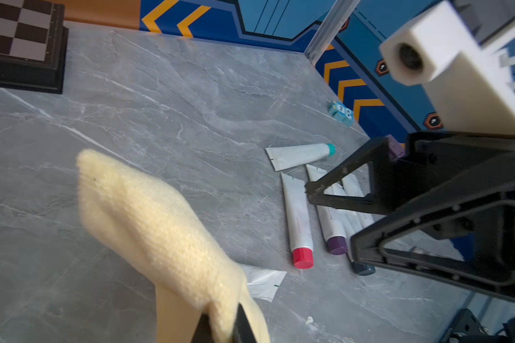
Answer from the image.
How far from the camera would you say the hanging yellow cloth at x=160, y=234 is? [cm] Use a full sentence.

Looking through the camera, the hanging yellow cloth at x=160, y=234 is about 9 cm away.

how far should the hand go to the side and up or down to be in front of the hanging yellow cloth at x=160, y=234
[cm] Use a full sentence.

To point right at the hanging yellow cloth at x=160, y=234, I need to shift 3 cm to the left and 3 cm up.

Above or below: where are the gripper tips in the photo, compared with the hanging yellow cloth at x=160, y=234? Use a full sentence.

The gripper tips appear below the hanging yellow cloth at x=160, y=234 in the photo.

